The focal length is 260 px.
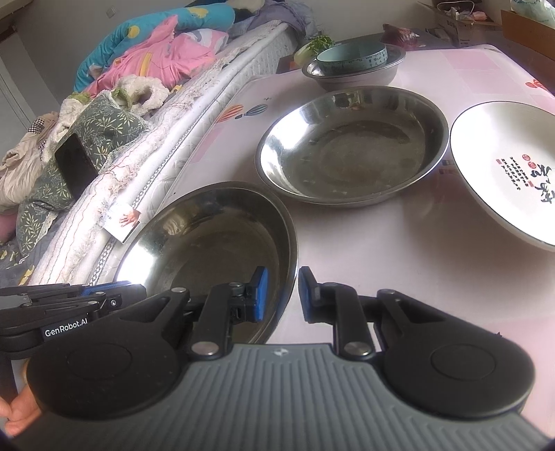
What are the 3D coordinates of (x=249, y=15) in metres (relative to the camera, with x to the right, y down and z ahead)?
(-0.195, -1.224, 1.270)

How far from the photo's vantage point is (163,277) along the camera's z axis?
0.218 m

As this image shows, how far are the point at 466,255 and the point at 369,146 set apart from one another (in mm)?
152

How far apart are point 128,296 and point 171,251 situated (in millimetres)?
65

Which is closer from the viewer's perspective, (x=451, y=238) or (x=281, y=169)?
(x=451, y=238)

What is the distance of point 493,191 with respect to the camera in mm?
164

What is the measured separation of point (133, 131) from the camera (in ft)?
1.512

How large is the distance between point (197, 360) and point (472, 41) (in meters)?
1.766

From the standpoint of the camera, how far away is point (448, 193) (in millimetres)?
186

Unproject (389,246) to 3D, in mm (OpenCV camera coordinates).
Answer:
(81, 26, 181)

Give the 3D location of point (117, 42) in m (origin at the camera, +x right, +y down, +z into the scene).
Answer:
(-0.693, -0.715, 0.754)

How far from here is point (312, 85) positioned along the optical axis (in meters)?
0.425

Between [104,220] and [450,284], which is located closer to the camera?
[450,284]

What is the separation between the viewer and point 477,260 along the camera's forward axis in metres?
0.142

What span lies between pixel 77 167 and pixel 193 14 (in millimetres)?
874

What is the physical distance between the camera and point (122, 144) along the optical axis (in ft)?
1.508

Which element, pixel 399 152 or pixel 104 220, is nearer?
pixel 399 152

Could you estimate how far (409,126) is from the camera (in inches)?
9.42

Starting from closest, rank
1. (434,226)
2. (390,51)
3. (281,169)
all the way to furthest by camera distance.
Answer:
(434,226) < (281,169) < (390,51)

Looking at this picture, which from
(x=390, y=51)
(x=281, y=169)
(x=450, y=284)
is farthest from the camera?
(x=390, y=51)

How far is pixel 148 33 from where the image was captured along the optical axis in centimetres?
74.8

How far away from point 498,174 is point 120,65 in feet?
3.251

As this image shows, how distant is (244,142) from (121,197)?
0.226m
